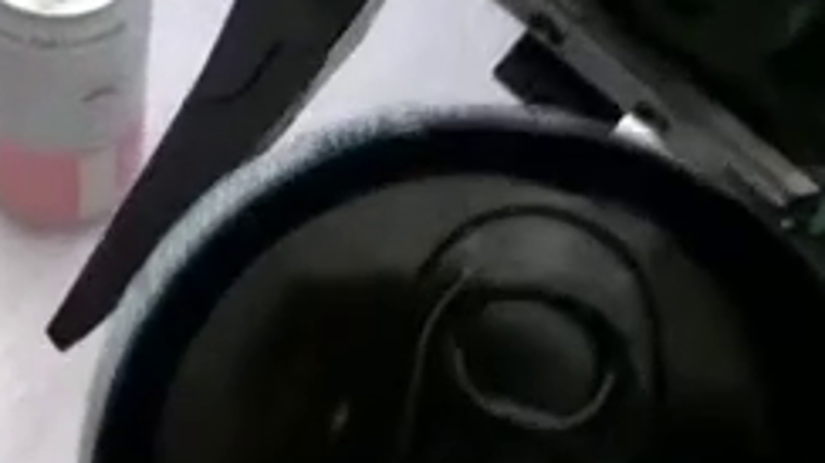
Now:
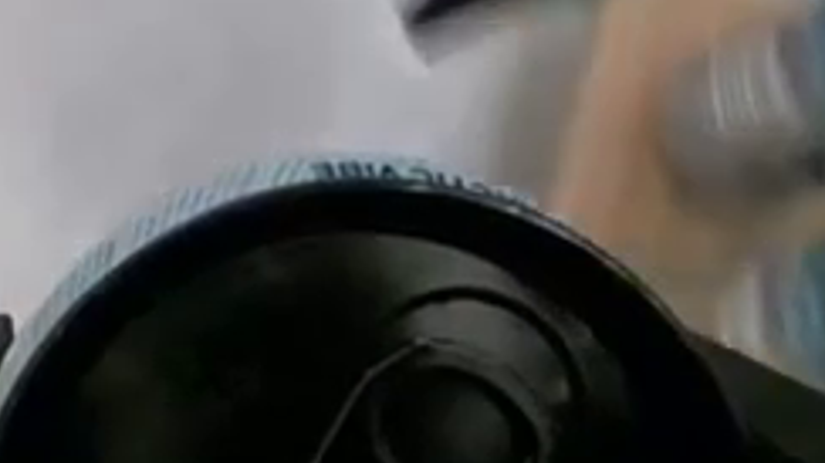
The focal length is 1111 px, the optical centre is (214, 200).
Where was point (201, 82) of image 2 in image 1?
out of view
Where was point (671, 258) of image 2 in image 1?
out of view
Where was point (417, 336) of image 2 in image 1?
moved
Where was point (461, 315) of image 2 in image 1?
moved
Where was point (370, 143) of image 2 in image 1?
out of view
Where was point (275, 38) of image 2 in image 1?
out of view
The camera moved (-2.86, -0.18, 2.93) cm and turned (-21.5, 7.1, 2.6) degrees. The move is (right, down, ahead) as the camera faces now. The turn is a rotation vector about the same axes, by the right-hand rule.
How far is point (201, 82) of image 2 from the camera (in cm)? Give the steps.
In image 1: out of view, so can't triangulate
Estimated depth ≈ 37.9 cm
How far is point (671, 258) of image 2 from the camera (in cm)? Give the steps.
In image 1: out of view, so can't triangulate
Estimated depth ≈ 34.6 cm
